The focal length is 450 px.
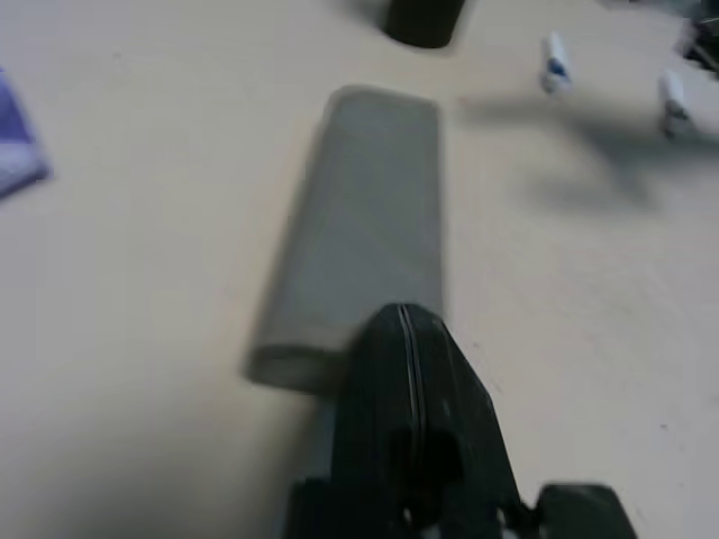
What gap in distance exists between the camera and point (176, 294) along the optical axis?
0.150 metres

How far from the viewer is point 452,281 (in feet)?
0.576

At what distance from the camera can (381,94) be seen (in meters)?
0.212

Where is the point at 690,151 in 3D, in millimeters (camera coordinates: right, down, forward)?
(218, -78, 289)

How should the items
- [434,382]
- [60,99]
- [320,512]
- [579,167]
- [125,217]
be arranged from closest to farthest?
[320,512]
[434,382]
[125,217]
[60,99]
[579,167]

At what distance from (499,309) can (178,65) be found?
0.724 ft

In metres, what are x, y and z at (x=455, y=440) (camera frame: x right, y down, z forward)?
(0.016, 0.029, 0.074)

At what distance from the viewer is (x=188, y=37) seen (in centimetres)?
27.5

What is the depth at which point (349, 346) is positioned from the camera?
12.4 cm

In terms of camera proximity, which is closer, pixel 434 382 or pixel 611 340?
pixel 434 382

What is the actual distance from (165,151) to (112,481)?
142 mm

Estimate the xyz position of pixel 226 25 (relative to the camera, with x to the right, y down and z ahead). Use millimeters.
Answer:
(-91, -165, 296)

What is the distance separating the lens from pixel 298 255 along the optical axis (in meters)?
0.142

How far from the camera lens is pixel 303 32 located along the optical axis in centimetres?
31.0

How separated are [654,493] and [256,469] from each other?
4.63 inches

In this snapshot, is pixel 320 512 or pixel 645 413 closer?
pixel 320 512

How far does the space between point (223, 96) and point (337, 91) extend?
0.066m

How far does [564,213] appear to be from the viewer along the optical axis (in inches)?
8.60

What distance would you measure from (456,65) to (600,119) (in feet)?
0.347

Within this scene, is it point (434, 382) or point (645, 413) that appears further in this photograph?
point (645, 413)

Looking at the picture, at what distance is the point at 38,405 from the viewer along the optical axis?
0.119 meters

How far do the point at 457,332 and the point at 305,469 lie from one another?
7.1 cm

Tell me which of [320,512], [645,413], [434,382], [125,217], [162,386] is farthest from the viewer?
[125,217]
